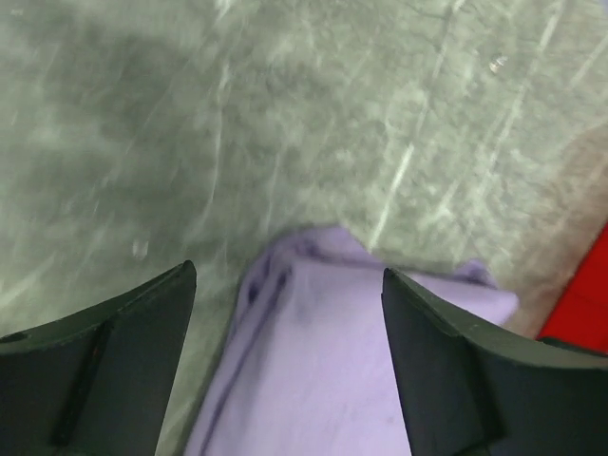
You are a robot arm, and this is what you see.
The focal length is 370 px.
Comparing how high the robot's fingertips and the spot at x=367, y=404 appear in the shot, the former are higher.
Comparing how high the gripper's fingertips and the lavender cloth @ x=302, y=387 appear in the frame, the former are higher.
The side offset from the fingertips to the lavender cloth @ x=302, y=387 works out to 0.6cm to the right.
